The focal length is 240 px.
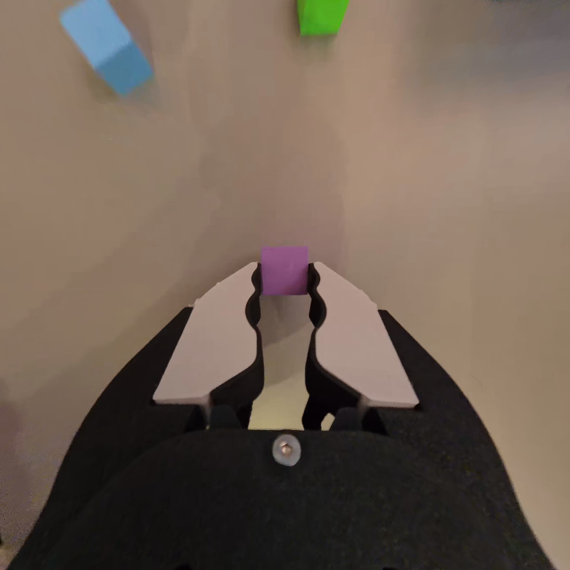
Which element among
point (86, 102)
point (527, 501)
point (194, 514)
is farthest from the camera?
point (527, 501)

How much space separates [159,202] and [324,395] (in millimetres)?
157

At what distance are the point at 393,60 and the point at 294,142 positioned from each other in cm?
8.4

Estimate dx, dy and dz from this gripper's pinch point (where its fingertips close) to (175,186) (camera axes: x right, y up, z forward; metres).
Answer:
(-0.073, 0.055, 0.016)

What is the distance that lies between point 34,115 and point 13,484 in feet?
0.85

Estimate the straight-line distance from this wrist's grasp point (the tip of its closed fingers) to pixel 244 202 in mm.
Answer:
59

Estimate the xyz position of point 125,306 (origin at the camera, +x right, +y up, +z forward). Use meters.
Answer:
(-0.112, -0.015, 0.168)

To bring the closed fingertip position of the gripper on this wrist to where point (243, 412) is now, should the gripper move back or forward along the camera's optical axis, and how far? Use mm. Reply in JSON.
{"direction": "forward", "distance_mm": 43}

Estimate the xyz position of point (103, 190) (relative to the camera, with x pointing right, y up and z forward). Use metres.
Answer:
(-0.117, 0.061, 0.155)

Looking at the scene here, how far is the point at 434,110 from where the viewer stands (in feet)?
0.55

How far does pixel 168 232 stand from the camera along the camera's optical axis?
0.16 m

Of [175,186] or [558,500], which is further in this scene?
[558,500]

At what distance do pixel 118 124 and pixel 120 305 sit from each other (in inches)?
4.59

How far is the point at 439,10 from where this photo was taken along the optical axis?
157 millimetres

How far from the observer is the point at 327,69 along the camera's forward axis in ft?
0.51

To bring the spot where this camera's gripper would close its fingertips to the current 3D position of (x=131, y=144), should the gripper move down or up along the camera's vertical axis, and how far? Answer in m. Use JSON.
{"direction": "up", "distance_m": 0.079}

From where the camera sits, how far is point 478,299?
192mm

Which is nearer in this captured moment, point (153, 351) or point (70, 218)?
point (153, 351)

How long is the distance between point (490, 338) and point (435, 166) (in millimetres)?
146

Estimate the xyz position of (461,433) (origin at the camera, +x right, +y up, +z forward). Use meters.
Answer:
(0.042, -0.035, 0.056)

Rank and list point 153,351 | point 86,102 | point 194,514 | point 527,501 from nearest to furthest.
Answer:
point 194,514
point 153,351
point 86,102
point 527,501

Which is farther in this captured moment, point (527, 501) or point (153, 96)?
point (527, 501)

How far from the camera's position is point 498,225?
18.4 cm

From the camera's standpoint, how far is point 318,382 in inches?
2.80

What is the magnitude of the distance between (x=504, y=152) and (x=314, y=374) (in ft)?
0.73

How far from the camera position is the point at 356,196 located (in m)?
0.17

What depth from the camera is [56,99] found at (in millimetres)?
145
